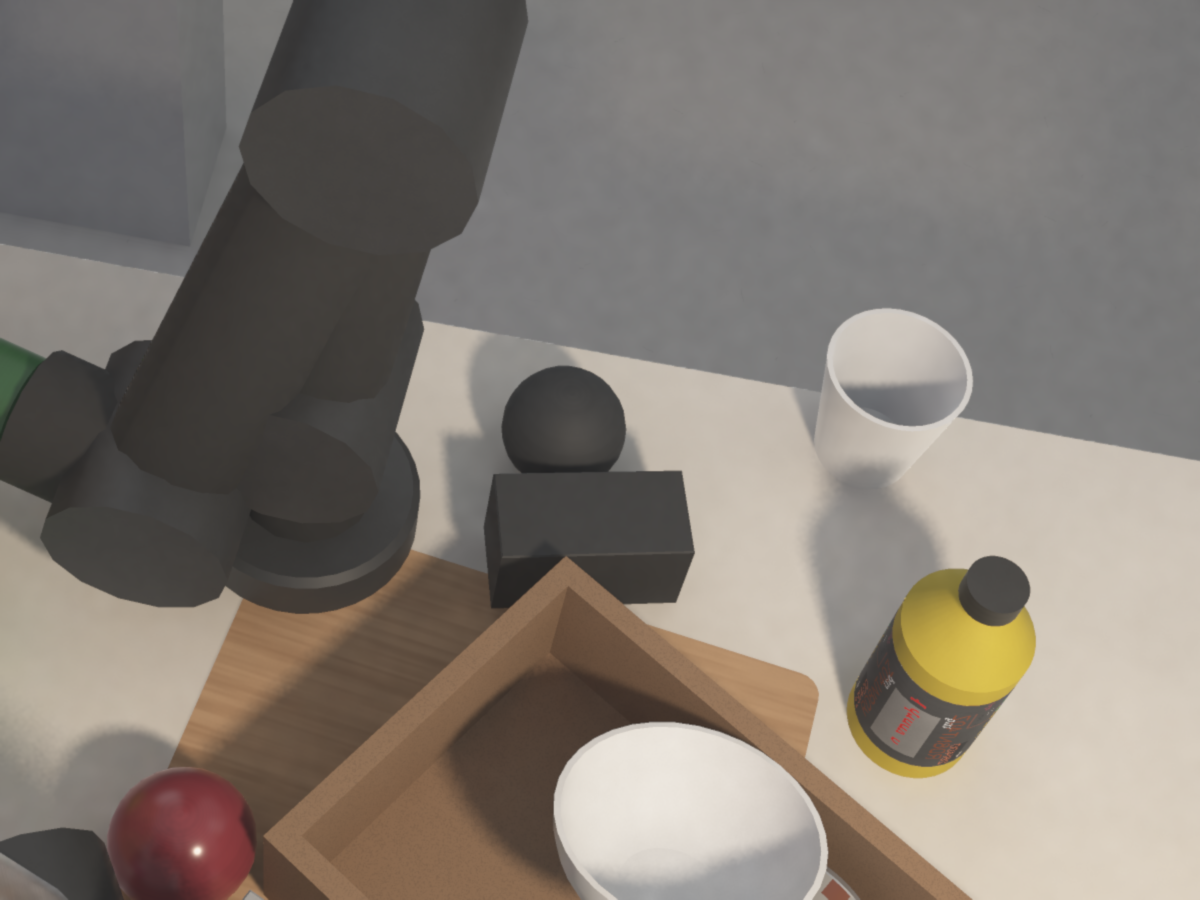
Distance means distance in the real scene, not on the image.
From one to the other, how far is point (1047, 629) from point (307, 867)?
1.419ft

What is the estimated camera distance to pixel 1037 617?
40.63 inches

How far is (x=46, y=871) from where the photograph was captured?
706mm

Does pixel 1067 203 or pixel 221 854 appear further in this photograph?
pixel 1067 203

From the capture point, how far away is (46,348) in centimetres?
103.3

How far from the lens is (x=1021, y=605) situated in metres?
0.86

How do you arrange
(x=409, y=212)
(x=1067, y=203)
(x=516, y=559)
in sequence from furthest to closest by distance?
(x=1067, y=203) → (x=516, y=559) → (x=409, y=212)

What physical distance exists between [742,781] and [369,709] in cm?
19.5

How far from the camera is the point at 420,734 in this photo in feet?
2.87

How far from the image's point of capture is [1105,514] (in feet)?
3.53

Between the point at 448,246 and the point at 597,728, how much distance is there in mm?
1433

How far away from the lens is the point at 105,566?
89.6 cm

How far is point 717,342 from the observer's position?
230.1 centimetres

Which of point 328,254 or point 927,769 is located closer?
point 328,254

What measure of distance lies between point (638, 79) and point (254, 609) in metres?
1.67

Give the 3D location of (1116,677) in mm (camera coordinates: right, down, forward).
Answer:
(278, 122, 1019)

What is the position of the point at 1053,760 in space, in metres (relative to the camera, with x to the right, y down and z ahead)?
(0.236, 0.162, 0.986)

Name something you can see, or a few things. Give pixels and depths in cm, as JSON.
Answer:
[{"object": "cup", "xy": [890, 387], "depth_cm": 107.1}]
